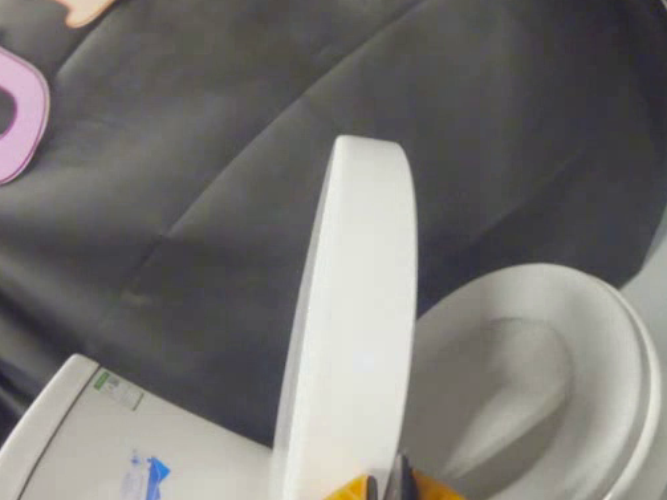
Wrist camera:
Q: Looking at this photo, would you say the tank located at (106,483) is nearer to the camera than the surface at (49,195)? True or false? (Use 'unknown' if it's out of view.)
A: true
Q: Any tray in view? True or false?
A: false
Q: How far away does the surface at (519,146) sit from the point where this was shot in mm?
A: 561 millimeters
